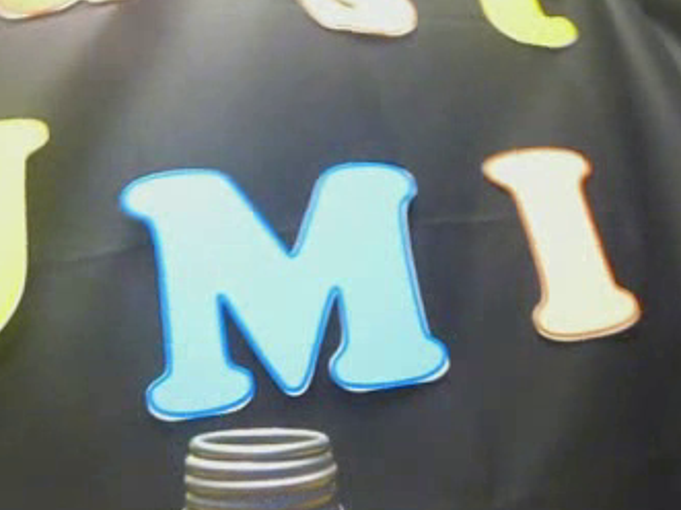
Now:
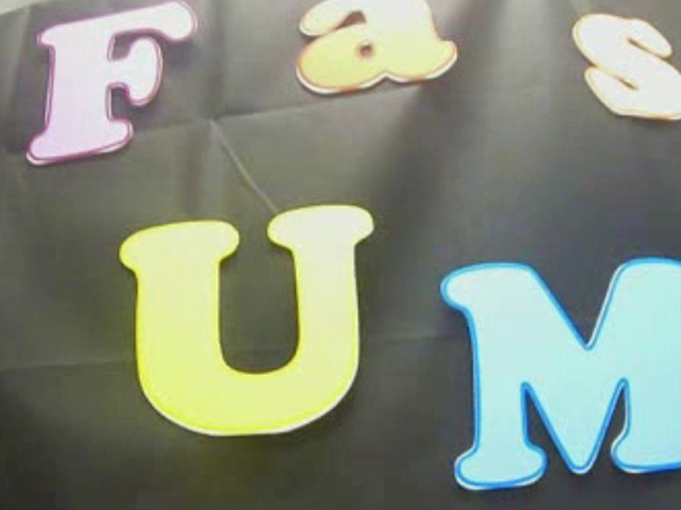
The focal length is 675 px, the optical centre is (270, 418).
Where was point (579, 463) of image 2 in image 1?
[292, 384]
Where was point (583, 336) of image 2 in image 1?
[285, 243]
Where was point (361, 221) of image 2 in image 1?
[34, 133]
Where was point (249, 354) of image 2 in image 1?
out of view
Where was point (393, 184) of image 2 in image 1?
[79, 101]
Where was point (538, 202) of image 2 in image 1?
[237, 113]
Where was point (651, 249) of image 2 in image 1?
[362, 155]
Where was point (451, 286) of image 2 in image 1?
[132, 196]
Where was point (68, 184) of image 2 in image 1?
out of view
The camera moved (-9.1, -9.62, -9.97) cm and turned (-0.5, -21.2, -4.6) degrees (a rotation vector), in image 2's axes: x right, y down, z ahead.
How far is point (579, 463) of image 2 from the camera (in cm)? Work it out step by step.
Match in image 1: (292, 384)
Lens distortion: too large to triangulate
Depth ≈ 73.2 cm
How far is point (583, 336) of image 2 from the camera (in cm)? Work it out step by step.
Match in image 1: (285, 243)
Lens distortion: too large to triangulate
Depth ≈ 75.0 cm
